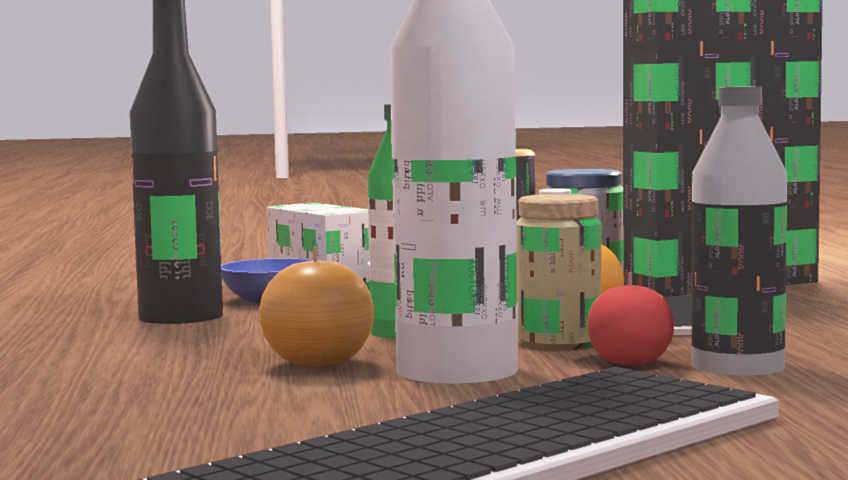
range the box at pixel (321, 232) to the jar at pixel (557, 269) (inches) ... 15.0
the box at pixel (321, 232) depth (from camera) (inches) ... 54.0
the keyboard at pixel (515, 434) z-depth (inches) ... 29.6
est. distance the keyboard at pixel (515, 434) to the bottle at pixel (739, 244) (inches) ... 11.1
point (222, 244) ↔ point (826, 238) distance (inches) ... 30.6
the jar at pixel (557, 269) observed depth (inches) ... 41.4
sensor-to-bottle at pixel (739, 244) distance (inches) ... 37.5
